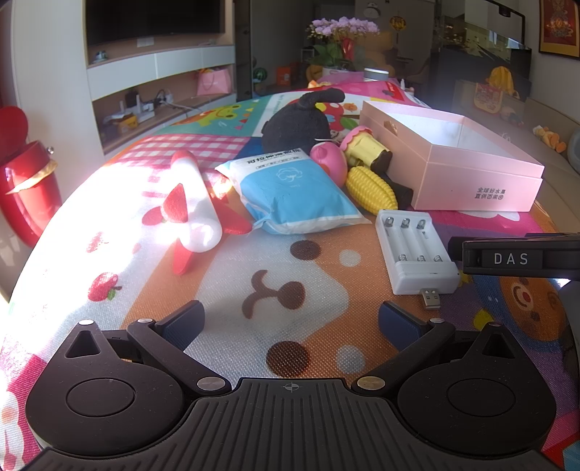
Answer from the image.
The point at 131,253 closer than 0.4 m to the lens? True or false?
True.
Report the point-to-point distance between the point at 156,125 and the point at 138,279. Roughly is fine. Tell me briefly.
The point at 138,279 lies at a distance from the point at 156,125 of about 1.82 m.
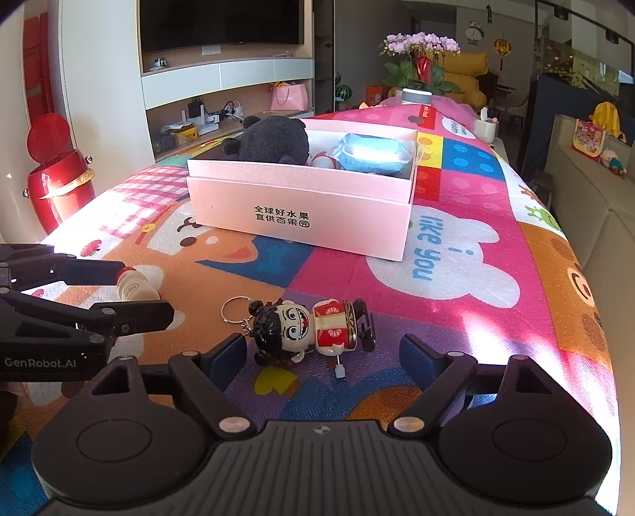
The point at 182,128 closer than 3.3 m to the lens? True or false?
True.
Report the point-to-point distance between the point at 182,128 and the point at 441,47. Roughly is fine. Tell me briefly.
The point at 441,47 lies at a distance from the point at 182,128 of about 1.54 m.
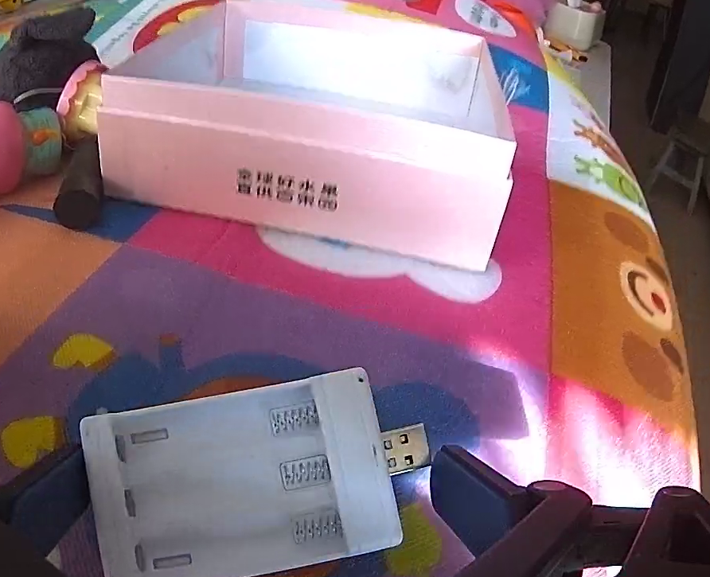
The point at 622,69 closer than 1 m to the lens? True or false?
False.
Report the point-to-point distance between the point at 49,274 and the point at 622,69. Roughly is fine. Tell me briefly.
The point at 622,69 lies at a distance from the point at 49,274 of about 3.32 m.
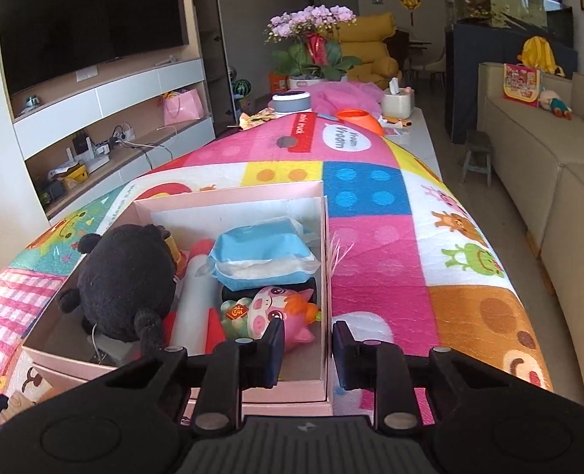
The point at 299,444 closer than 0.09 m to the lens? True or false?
True.
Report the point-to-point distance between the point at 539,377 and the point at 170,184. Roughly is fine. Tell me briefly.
The point at 170,184 lies at a distance from the point at 539,377 of about 0.45 m.
